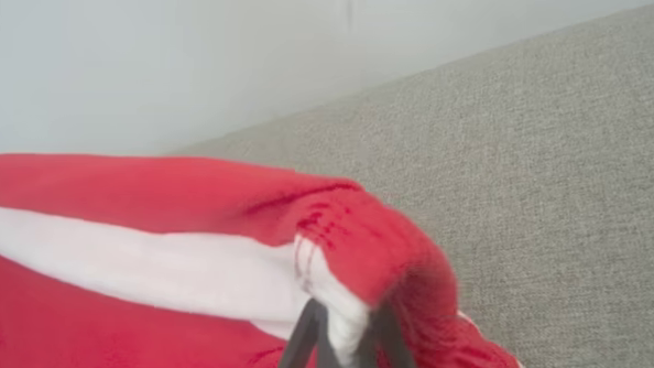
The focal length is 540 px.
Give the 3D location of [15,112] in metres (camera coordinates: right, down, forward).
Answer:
(-0.338, -0.074, 0.643)

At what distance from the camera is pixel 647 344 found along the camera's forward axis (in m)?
0.14

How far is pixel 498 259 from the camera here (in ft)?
0.60

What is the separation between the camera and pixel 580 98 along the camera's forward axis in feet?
0.78

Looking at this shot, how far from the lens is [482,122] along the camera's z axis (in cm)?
25.9

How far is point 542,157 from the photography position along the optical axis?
0.22 m

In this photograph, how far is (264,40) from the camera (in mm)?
516

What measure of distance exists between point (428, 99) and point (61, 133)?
0.48 m

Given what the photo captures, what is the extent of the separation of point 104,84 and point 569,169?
0.50m

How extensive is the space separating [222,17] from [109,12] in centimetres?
10.9

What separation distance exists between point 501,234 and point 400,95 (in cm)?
15.6

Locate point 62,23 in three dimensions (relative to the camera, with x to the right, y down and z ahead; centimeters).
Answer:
(-24.3, -14.5, 55.9)

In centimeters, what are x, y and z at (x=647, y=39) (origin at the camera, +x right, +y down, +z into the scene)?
(15.0, -6.7, 25.8)

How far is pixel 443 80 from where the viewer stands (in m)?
0.32

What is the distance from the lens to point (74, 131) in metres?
0.64

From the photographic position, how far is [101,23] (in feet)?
1.80
